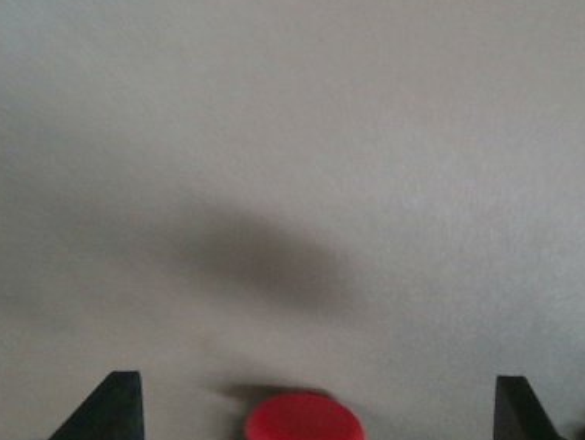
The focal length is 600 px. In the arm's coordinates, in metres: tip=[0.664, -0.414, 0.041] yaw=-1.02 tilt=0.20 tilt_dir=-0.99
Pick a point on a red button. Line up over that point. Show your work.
Red button: pixel (310, 434)
Going straight down, the gripper lands at: (302, 354)
Error right in the image ≈ -0.001 m
Error up in the image ≈ -0.018 m
Image right, in the arm's axes = (cos(yaw), sin(yaw)) = (cos(-1.02), sin(-1.02)) = (0.523, -0.852)
Image up, in the arm's axes = (-sin(yaw), cos(yaw)) = (0.852, 0.523)
Move = error right × image right + error up × image up = -0.001 × (0.523, -0.852) + (-0.018) × (0.852, 0.523) = (-0.016, -0.009) m
New position = tip + move = (0.664, -0.414) + (-0.016, -0.009) = (0.648, -0.423) m
Length of the move = √((-0.016)² + (-0.009)²) = 0.018 m
Lined up to begin with (within 0.02 m)? 0.018 < 0.02, so yes
